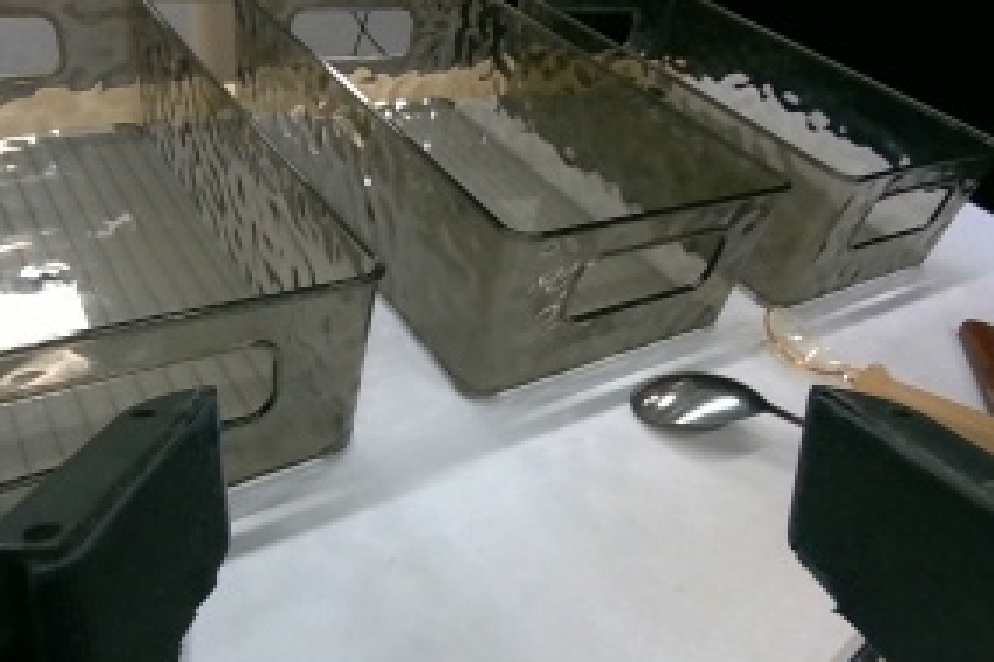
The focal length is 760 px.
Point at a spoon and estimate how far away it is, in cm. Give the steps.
Position in the image: (684, 401)
Opposite edges: (631, 401), (768, 401)
Apparent size = 768 - 631 = 137 px
Actual size: about 5.4 cm
Distance from the camera = focal length * actual size / apparent size = 760 * 5.4 / 137 = 30.0 cm
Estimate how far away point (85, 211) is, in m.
0.343
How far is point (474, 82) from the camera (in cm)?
48.9
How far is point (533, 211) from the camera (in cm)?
41.7
